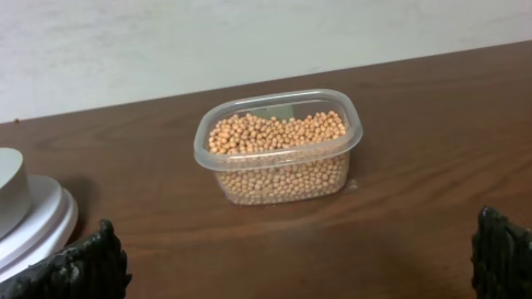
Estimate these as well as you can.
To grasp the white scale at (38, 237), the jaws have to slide left.
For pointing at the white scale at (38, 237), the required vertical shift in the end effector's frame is down.
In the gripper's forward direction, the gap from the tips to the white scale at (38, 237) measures 17 centimeters.
